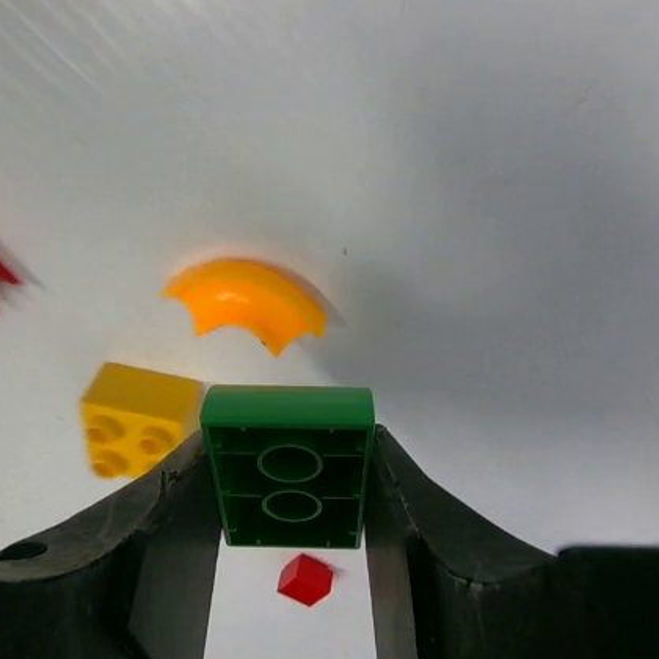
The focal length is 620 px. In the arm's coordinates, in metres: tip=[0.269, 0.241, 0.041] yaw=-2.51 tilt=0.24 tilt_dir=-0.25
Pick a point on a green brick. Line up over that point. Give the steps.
Green brick: pixel (287, 485)
Going straight down, the gripper lands at: (293, 436)
Offset right in the image ≈ 0.003 m
Offset up in the image ≈ 0.005 m (as if seen from straight overhead; perspective puts the point's pixel below the landing spot)
Image right, in the arm's axes = (cos(yaw), sin(yaw)) = (cos(-2.51), sin(-2.51)) = (-0.807, -0.590)
Image up, in the arm's axes = (-sin(yaw), cos(yaw)) = (0.590, -0.807)
Move = offset right × image right + offset up × image up = 0.003 × (-0.807, -0.590) + 0.005 × (0.590, -0.807) = (0.001, -0.006) m
Target = tip + move = (0.269, 0.241) + (0.001, -0.006) = (0.270, 0.235) m
Distance to move = √(0.001² + (-0.006)²) = 0.006 m
Lined up before moving (within 0.02 m)? 0.006 < 0.02, so yes
